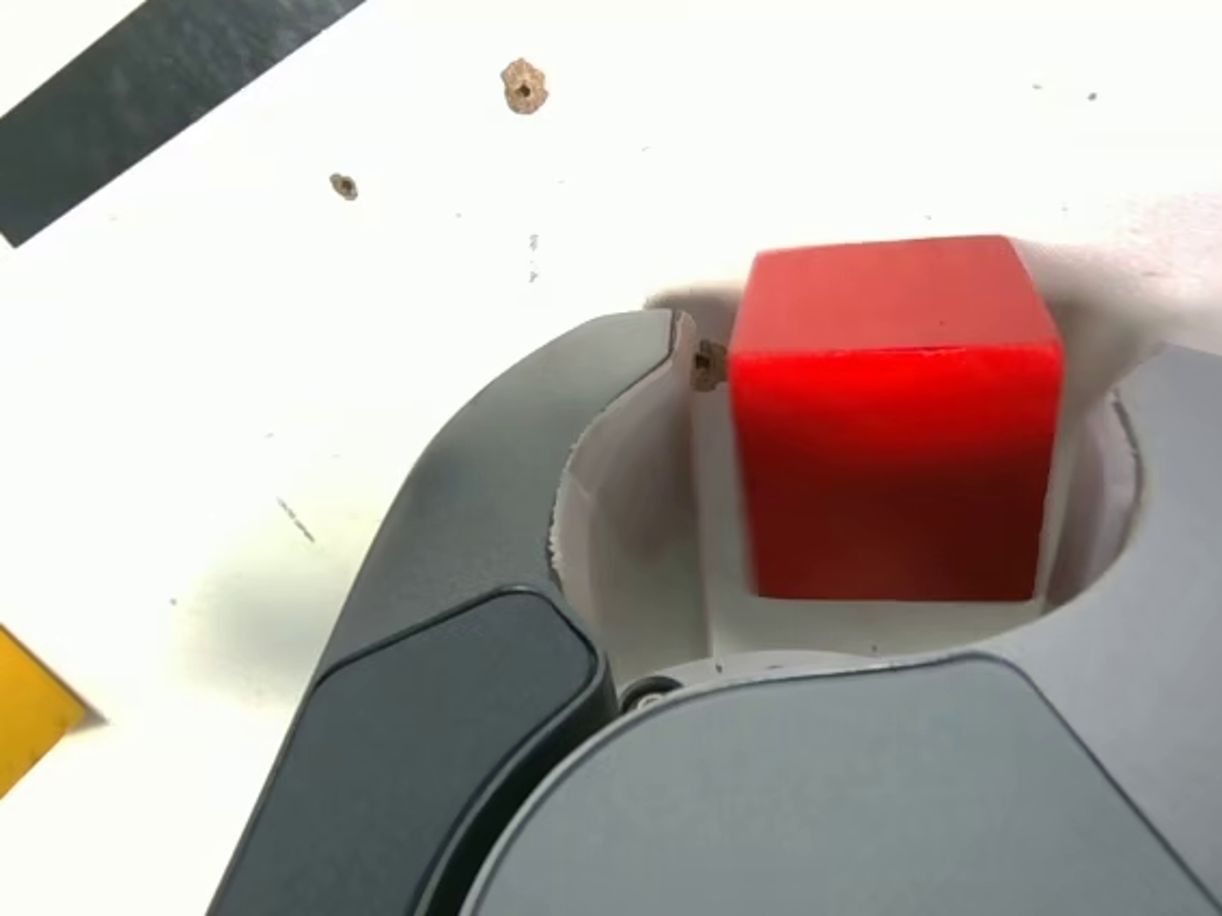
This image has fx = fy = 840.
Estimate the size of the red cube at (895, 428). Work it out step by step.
Real span ≈ 5.3 cm
Edge pixels: (895, 242), (895, 600)
Span in pixels = 600 - 242 = 358 px
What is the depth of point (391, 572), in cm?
7.9
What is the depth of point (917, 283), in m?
0.116
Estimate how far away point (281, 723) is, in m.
0.228
